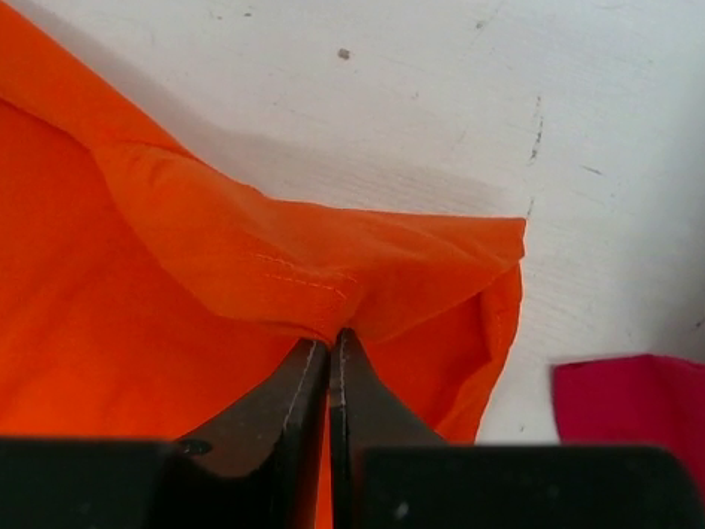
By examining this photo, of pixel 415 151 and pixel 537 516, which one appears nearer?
pixel 537 516

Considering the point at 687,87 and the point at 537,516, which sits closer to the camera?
the point at 537,516

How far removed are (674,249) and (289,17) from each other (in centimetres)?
23.7

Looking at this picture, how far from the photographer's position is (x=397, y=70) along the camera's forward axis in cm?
31.0

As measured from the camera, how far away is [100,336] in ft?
0.996

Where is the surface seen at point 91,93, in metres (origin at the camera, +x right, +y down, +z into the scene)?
(-0.128, -0.084, 0.287)

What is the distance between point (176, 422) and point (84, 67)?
0.186 meters

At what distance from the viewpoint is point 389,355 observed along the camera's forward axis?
29.5cm

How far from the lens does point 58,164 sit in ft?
1.013

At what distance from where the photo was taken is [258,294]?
179mm

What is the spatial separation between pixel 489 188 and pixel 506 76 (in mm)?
60

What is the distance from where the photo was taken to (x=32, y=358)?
30.3 cm

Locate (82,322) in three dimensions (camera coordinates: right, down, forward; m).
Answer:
(-0.141, 0.030, 0.304)

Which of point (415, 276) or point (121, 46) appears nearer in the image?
point (415, 276)

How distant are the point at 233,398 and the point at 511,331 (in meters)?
0.147

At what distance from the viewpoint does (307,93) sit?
31.0cm

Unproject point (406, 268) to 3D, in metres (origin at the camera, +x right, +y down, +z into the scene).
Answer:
(0.017, 0.002, 0.189)

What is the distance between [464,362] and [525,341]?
0.034 meters

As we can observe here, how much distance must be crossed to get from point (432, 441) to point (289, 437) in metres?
0.020

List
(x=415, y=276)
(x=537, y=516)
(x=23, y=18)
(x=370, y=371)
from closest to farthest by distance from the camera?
(x=537, y=516)
(x=370, y=371)
(x=415, y=276)
(x=23, y=18)

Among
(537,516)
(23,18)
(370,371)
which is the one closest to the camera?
(537,516)

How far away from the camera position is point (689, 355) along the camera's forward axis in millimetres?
300

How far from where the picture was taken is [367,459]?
0.109 feet
